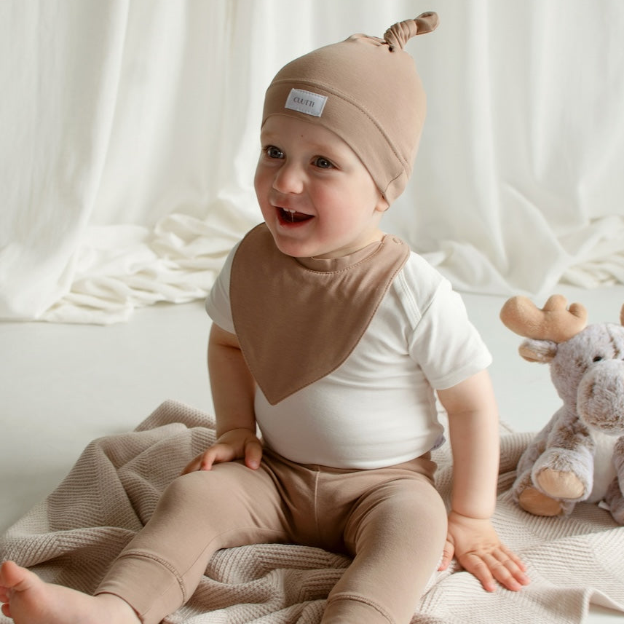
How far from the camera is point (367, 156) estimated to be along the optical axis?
3.65ft

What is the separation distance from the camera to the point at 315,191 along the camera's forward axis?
3.62ft

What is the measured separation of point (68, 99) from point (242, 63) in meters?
0.37

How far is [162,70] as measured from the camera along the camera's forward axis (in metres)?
2.20

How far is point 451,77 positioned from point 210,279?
0.71 m

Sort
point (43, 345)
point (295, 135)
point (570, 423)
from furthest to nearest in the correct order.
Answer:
1. point (43, 345)
2. point (570, 423)
3. point (295, 135)

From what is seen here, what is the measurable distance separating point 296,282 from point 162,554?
0.34 metres

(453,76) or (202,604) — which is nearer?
(202,604)

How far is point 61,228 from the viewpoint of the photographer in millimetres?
2039

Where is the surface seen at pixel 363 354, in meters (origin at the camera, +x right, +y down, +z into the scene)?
(0.06, 0.05, 1.18)

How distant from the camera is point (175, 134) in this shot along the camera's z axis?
7.53 feet

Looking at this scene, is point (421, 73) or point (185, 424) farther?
point (421, 73)

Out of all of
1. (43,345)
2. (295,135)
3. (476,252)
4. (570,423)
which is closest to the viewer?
(295,135)

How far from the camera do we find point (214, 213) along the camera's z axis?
2.27 m

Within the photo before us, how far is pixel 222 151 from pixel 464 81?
557 millimetres

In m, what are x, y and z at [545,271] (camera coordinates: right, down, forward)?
(0.51, -0.09, 2.25)

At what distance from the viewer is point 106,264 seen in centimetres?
214

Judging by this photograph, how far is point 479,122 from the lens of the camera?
232cm

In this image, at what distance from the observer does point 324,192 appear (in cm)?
110

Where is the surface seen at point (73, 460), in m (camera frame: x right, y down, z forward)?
(-0.34, 0.21, 1.47)

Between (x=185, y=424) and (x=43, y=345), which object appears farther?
(x=43, y=345)

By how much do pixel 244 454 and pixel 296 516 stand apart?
11 centimetres

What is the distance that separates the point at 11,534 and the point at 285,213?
494 mm
